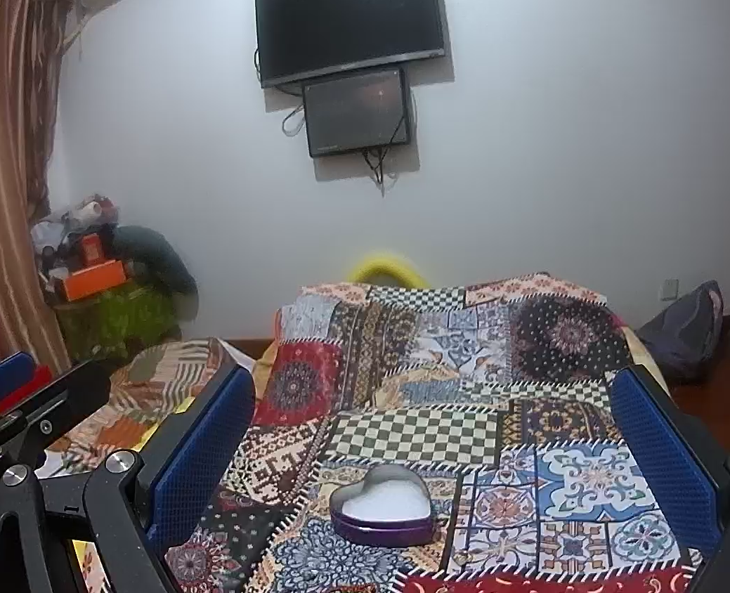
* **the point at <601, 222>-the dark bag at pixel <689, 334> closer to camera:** the dark bag at pixel <689, 334>
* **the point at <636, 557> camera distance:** 0.27m
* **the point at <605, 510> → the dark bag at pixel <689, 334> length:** 1.32m
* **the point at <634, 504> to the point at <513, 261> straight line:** 1.39m
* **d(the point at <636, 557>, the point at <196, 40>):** 2.15m
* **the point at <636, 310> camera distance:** 1.60m
